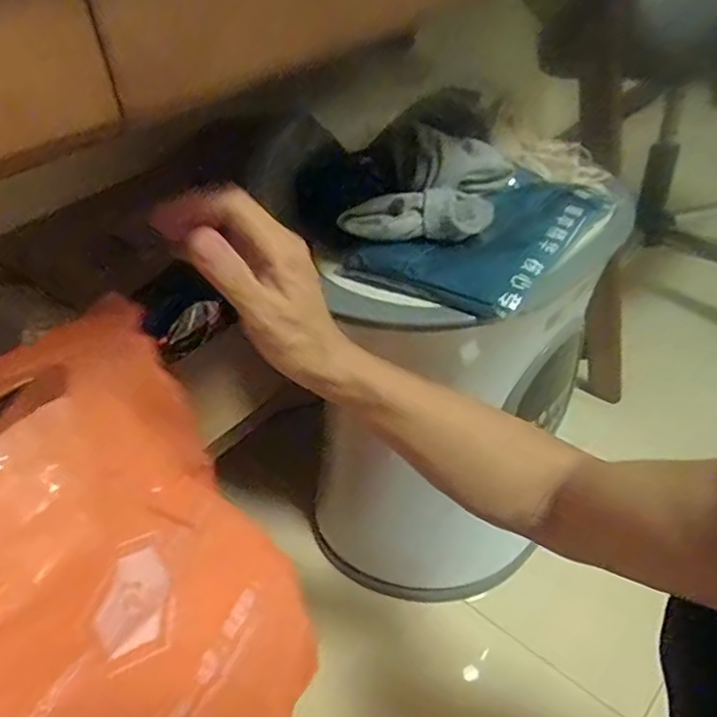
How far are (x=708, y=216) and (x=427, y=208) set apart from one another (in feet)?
3.832

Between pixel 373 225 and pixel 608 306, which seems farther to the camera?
pixel 608 306

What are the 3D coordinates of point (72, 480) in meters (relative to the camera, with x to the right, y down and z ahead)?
(-0.167, 0.071, 0.350)

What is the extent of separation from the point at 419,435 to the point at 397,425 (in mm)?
18

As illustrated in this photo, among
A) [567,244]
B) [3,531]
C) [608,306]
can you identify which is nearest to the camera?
[3,531]

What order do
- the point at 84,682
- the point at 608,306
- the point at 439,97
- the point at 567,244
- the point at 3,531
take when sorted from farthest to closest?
the point at 608,306 → the point at 439,97 → the point at 567,244 → the point at 84,682 → the point at 3,531

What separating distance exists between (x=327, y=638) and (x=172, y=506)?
0.402m

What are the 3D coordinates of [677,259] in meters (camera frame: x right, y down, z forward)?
(0.711, -0.220, 1.379)

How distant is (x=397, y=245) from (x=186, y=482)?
27.2cm

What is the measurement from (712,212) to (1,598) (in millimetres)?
1563

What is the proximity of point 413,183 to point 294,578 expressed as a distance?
0.374 meters

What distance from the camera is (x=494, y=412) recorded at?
43.0 centimetres

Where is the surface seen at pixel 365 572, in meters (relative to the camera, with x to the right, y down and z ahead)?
(0.009, 0.281, 0.795)

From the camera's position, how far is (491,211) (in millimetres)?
584

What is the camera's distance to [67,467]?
0.349 m

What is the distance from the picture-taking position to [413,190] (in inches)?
22.71

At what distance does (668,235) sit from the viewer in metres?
1.345

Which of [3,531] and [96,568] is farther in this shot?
[96,568]

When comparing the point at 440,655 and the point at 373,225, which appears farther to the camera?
the point at 440,655

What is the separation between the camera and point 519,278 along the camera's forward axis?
19.54 inches

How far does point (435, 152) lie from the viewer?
0.577 metres

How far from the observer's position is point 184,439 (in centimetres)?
44.6

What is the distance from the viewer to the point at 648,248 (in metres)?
1.346
